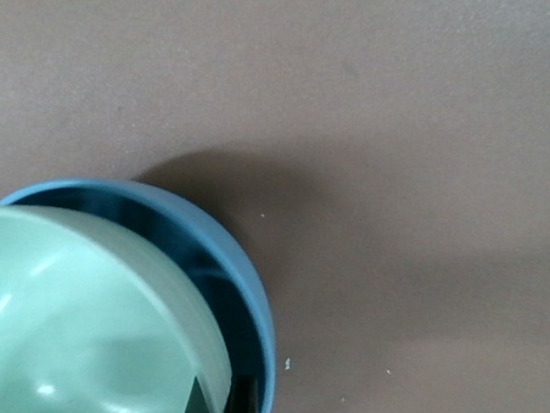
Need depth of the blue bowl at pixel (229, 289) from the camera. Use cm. 17.7 cm
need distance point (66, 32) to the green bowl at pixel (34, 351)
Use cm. 13.1 cm
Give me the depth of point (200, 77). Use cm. 19.0 cm
